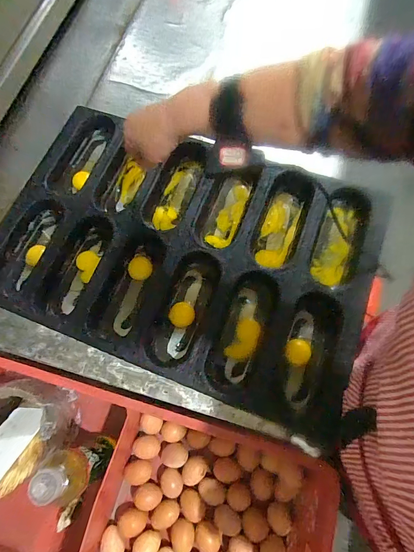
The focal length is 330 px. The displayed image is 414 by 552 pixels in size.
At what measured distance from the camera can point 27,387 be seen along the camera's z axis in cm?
58.0

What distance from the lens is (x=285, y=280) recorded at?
514 mm

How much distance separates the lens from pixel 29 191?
56.6cm

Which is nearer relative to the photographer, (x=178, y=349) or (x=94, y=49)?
(x=178, y=349)

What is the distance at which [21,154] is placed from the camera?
688 mm

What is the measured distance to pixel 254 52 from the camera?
2.917 ft

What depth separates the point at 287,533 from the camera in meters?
0.559

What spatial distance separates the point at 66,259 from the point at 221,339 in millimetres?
296

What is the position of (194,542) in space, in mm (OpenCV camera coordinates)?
(-23, 469, 575)

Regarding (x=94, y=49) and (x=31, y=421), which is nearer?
(x=31, y=421)

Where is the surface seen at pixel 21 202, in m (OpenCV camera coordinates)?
(-0.323, -0.127, 0.562)

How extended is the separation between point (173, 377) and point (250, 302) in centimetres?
16.7

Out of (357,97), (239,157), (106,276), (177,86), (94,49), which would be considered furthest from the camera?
(94,49)

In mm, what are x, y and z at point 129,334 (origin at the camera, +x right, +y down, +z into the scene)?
(-122, 92, 509)

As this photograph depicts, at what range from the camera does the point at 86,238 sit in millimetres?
562

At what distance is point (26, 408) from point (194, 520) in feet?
1.204

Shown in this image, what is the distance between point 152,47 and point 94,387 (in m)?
0.735

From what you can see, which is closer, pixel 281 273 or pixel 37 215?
pixel 281 273

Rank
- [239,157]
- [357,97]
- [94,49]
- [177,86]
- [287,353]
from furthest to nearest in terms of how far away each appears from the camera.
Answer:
[94,49], [177,86], [287,353], [239,157], [357,97]

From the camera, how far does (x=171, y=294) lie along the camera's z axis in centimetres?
52.7

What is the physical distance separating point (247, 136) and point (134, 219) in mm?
258

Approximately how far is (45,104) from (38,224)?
1.171ft

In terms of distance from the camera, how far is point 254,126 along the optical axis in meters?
0.362
